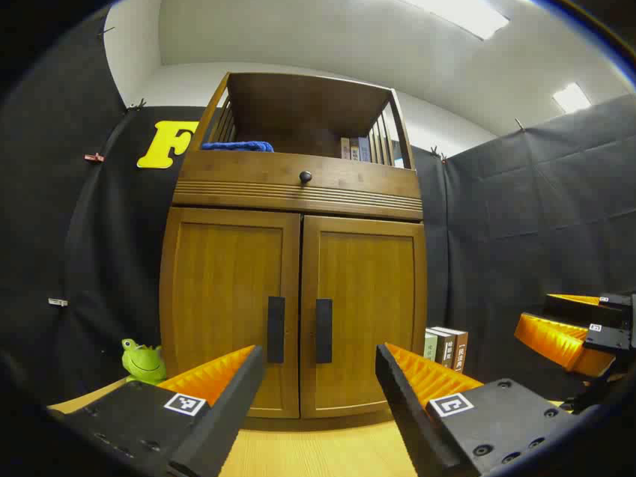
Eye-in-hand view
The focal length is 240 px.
1. Has the cabinet seen at (294,260) got more than 0.3 m of space between it and the camera? Answer yes or no.
yes
2. I'd like the distance from the camera to pixel (172,347).
0.376 m
3. What's the camera's distance to pixel (213,337)?
0.406 m
4. Depth check: which is nearer the camera, pixel (222,296) or pixel (416,267)?
pixel (222,296)
